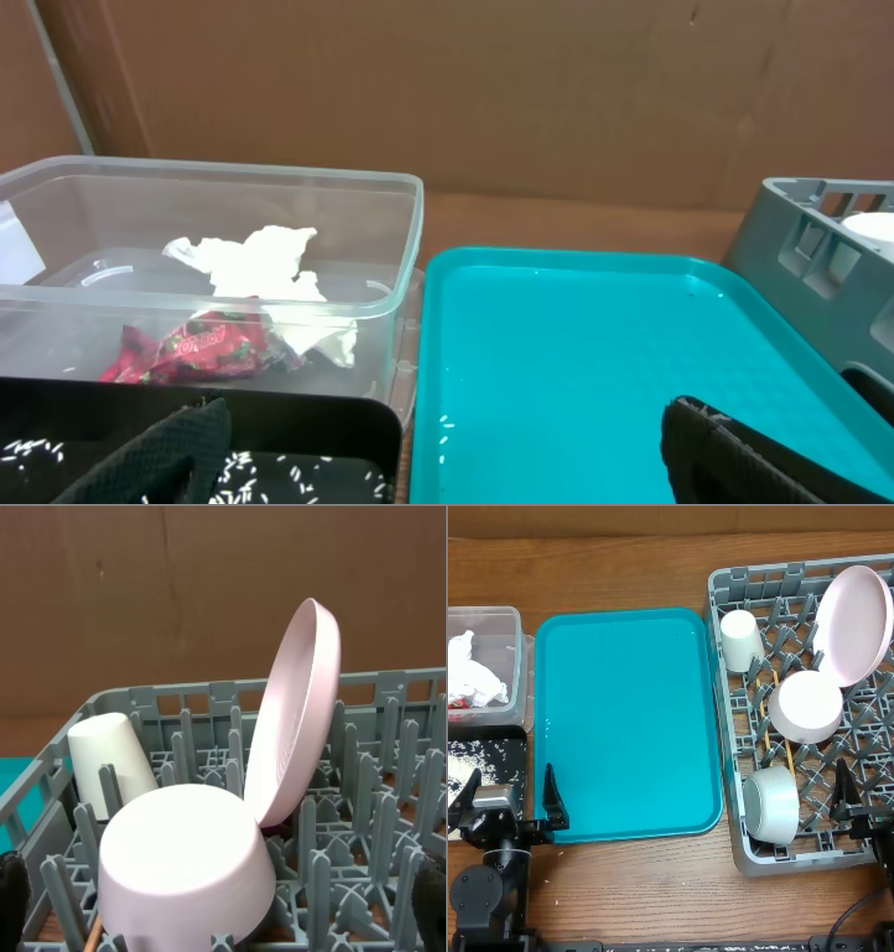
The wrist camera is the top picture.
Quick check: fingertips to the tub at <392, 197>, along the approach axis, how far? 11.4 inches
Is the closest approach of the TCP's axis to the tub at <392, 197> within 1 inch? no
